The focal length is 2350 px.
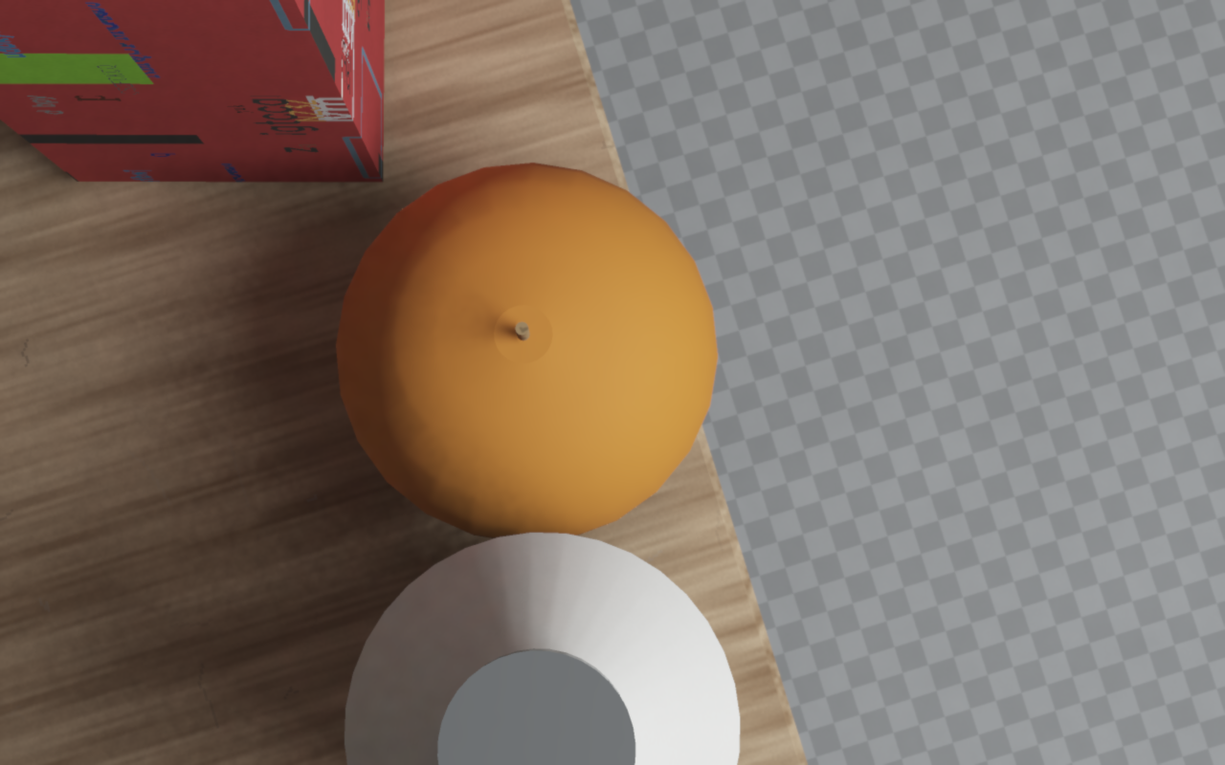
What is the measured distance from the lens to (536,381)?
0.455m

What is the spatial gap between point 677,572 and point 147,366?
0.417ft

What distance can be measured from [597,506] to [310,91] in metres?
0.102

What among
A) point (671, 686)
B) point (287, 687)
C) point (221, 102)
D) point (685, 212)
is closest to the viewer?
point (671, 686)

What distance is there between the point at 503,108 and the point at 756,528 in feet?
2.680

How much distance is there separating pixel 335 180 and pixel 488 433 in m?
0.097

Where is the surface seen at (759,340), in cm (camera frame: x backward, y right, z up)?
(-133.9, 8.4, 2.4)

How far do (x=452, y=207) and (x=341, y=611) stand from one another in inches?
4.14

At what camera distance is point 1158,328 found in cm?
134.3

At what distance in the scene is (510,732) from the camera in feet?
1.164

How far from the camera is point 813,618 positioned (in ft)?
4.348

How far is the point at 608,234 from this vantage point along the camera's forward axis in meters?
0.465

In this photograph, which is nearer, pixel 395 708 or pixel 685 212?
pixel 395 708

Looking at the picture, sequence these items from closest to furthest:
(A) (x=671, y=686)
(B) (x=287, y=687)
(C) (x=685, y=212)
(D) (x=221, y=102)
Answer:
1. (A) (x=671, y=686)
2. (D) (x=221, y=102)
3. (B) (x=287, y=687)
4. (C) (x=685, y=212)

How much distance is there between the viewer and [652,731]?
0.381 m

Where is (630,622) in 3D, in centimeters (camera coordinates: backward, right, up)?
(-39.1, 0.3, -4.0)

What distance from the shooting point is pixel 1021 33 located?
135.7cm

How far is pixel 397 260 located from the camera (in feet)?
1.533

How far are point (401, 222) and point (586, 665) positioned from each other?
0.147 meters

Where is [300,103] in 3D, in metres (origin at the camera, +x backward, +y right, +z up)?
(-0.444, -0.059, 0.053)

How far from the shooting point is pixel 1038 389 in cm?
133.9

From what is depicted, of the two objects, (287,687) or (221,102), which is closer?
(221,102)

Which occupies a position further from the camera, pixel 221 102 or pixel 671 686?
pixel 221 102
